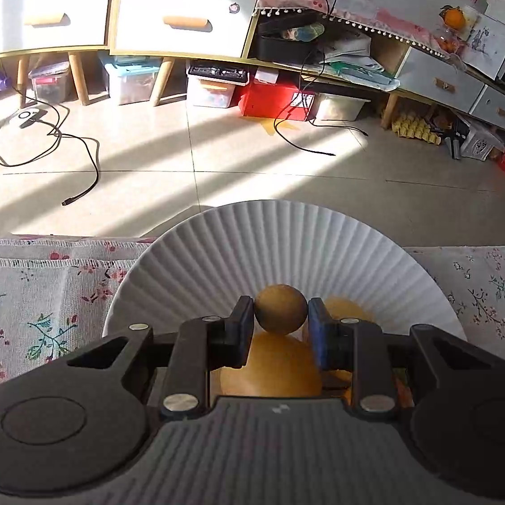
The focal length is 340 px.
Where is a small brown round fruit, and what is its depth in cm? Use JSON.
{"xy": [280, 308], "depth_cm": 14.2}
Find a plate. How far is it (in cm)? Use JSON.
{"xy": [263, 236], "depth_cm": 20.6}
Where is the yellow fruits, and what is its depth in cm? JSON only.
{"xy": [280, 363], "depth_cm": 14.1}
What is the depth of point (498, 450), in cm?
3.9
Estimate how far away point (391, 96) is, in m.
1.125
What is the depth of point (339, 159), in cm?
99.3
